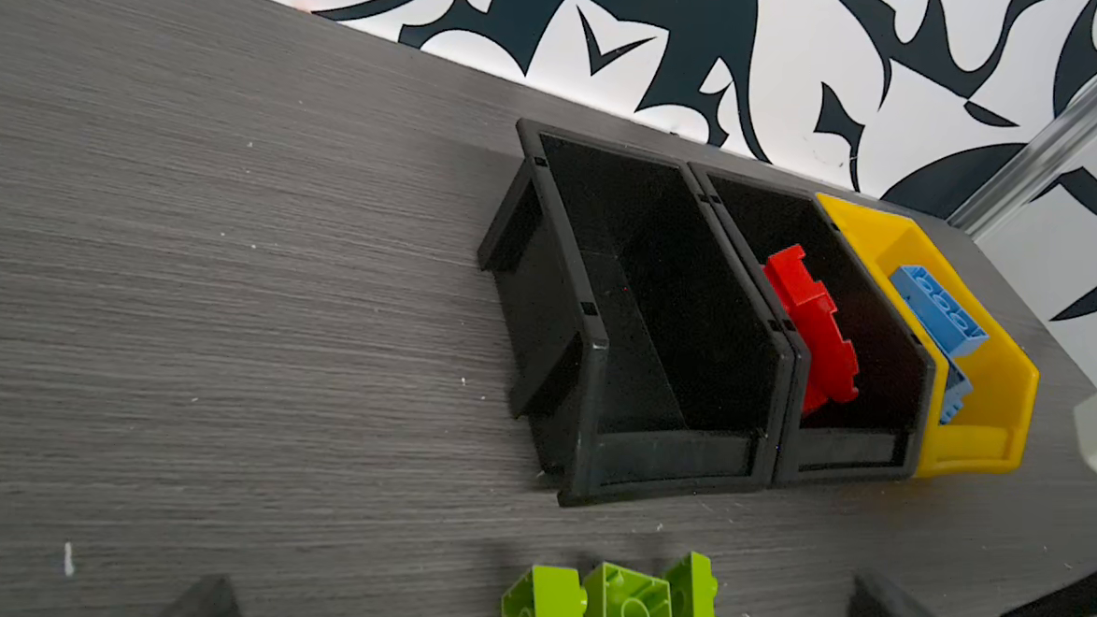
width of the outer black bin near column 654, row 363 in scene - 0.13 meters
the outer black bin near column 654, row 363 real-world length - 0.18 meters
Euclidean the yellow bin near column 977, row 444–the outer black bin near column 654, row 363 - 0.22 meters
